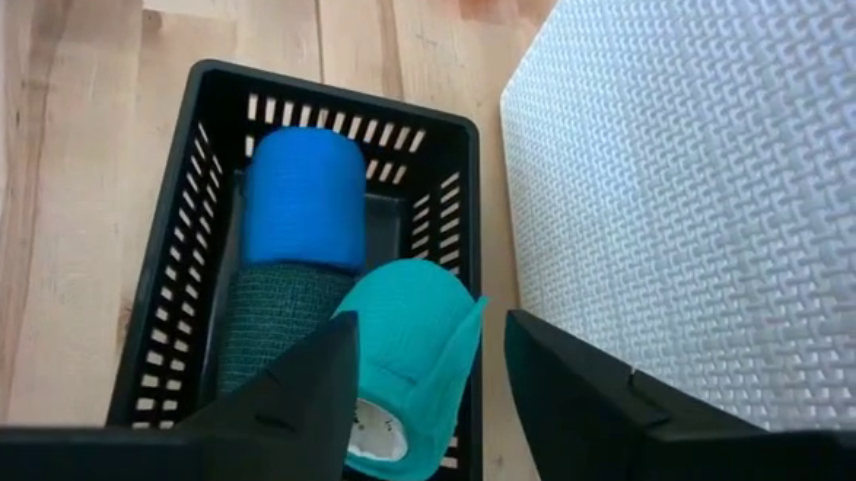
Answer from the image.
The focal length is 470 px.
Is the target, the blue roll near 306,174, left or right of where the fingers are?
left
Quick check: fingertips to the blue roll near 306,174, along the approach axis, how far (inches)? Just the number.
3.0
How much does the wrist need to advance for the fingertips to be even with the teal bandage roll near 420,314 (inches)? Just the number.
0.9
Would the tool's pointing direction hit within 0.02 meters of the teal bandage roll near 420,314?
yes
